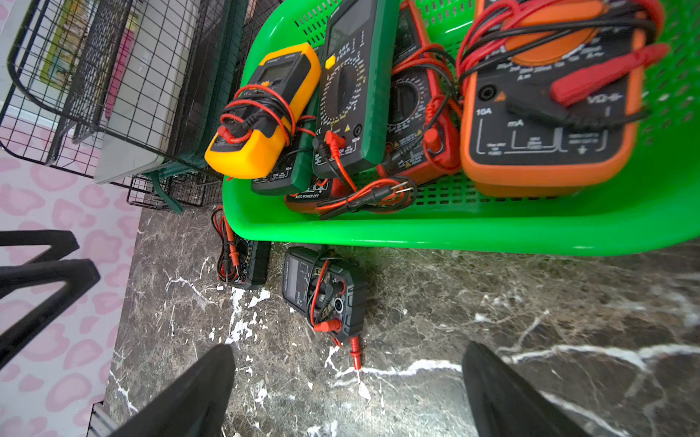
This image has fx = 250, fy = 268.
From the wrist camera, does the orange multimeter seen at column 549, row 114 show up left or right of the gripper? right
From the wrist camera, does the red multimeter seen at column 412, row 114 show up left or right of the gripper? right
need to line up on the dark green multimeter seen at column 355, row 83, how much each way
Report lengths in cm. 0.5 centimetres to the right, then 9.1 centimetres up
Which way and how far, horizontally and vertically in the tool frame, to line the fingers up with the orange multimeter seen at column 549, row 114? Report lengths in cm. 10.0 centimetres to the right, then 7.7 centimetres up
